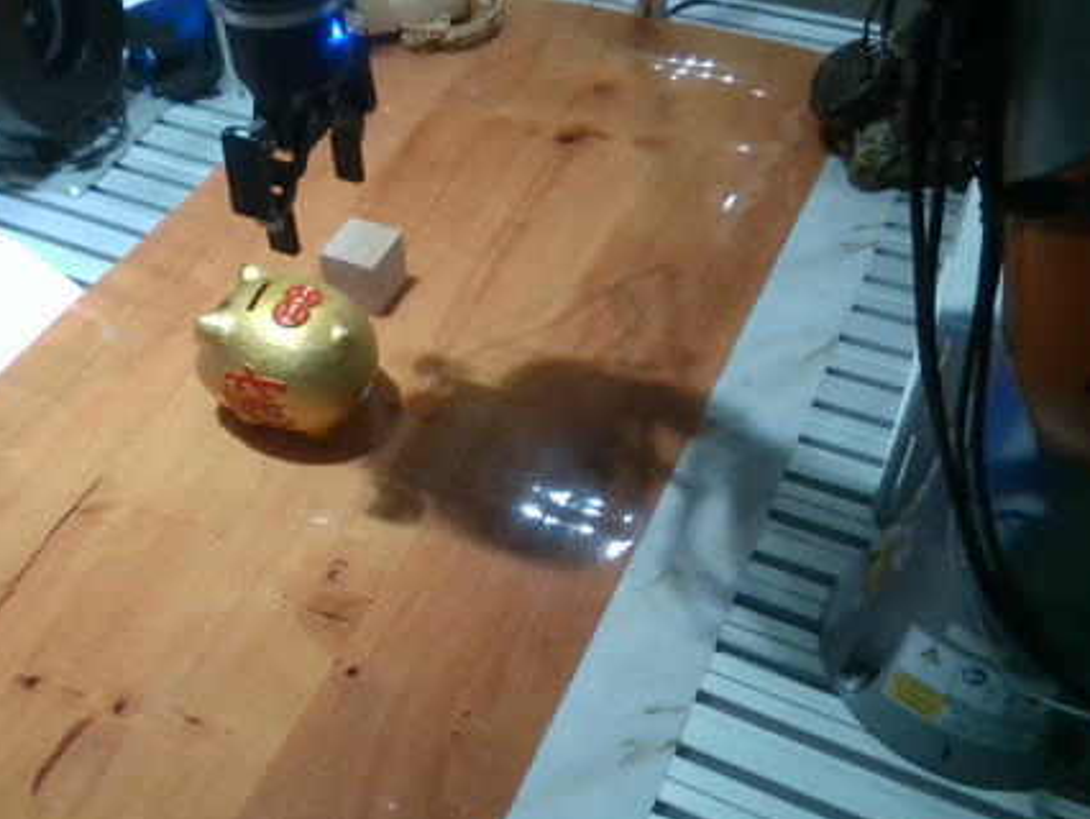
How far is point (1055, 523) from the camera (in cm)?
65.3
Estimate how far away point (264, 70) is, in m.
0.72
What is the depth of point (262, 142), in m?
0.72
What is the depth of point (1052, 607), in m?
0.66
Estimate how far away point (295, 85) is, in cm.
72.2
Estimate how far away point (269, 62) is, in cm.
71.1
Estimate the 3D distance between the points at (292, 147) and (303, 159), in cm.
1.0
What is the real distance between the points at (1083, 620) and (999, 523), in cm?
6.9
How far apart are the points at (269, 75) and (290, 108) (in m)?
0.03
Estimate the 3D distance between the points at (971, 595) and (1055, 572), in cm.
4.9
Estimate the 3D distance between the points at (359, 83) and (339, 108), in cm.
4.6
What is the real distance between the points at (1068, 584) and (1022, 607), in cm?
2.8
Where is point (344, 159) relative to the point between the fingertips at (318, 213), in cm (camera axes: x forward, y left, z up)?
1.3, -1.7, 4.2
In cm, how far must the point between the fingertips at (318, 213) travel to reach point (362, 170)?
4.8
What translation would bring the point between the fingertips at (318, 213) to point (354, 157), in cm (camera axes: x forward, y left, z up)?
0.7, -2.5, 4.2
